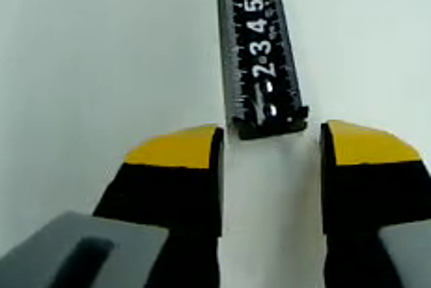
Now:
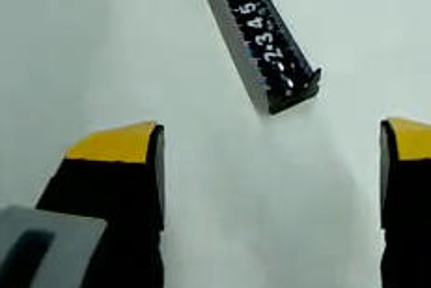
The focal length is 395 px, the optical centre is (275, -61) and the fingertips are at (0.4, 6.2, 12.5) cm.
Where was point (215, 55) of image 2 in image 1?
[204, 52]
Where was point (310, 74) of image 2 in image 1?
[297, 108]
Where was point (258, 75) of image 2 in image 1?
[237, 91]
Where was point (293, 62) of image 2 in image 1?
[284, 86]
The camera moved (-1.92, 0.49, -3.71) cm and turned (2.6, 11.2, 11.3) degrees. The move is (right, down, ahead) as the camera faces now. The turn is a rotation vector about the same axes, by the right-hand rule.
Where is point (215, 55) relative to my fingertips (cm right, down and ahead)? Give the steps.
Match in image 1: (204, 52)
Lens distortion: small
Corrected for the turn = (204, 52) rotated by (-2.6, -11.2, -11.3) degrees = (147, 98)
Shift in x = 147 − 215 = -68 px
Pixels from centre = 147 − 275 = -128 px
Depth = (focal length × move right − pixels from centre × move ahead) / shift = (395 × (-1.92) − (-128) × (-3.71)) / (-68) = (-758.4 − 474.88) / (-68) = -1233.28 / (-68) = 18.1 cm
Right of the camera ≈ -2.9 cm
Down from the camera ≈ 5.5 cm
From the fingertips = (right, down, depth) − fingertips = (-2.9, 5.5, 18.1) − (0.4, 6.2, 12.5) = (-3.3, -0.7, 5.6) cm
Between the fingers? no
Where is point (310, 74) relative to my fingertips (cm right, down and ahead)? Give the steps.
Match in image 1: (297, 108)
Lens distortion: significant, but it mostly cancels in the depth
Corrected for the turn = (297, 108) rotated by (-2.6, -11.2, -11.3) degrees = (255, 129)
Shift in x = 255 − 310 = -55 px
Pixels from centre = 255 − 275 = -20 px
Depth = (focal length × move right − pixels from centre × move ahead) / shift = (395 × (-1.92) − (-20) × (-3.71)) / (-55) = (-758.4 − 74.2) / (-55) = -832.6 / (-55) = 15.1 cm
Right of the camera ≈ 1.4 cm
Down from the camera ≈ 5.4 cm
From the fingertips = (right, down, depth) − fingertips = (1.4, 5.4, 15.1) − (0.4, 6.2, 12.5) = (1.0, -0.8, 2.6) cm
Between the fingers? no
